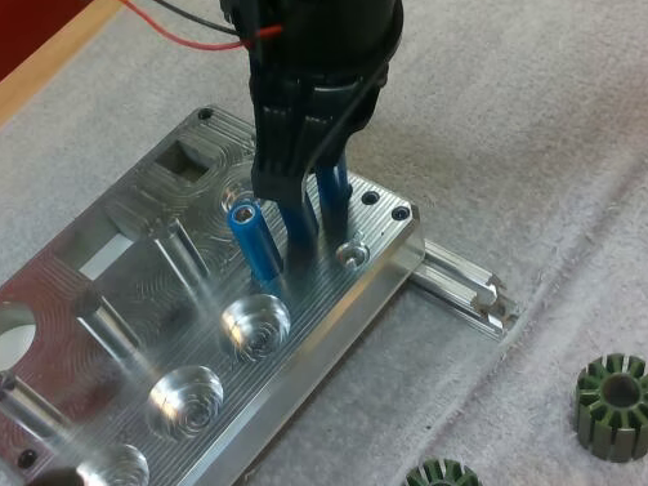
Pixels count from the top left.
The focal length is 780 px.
### how far away is the fixture at [77, 337] from the camera in this shot
(Unit: centimetres) Round it. Number only.
42

### Tell me the distance from the viewpoint to the tilted cylinder at [255, 241]. (Unit: centimetres) Round it. Number only.
40

### Say which is nearer to the lens: pixel [45, 169] or pixel [523, 360].
pixel [523, 360]

### How far does the camera sit from pixel [83, 50]? (Unit: centimetres) Round it. Number only.
67

### What's the depth to pixel [588, 438]? (Unit: centimetres) Round it. Number only.
37

### the depth at pixel [528, 5]? (Unit: centimetres) Round it. Number only.
59

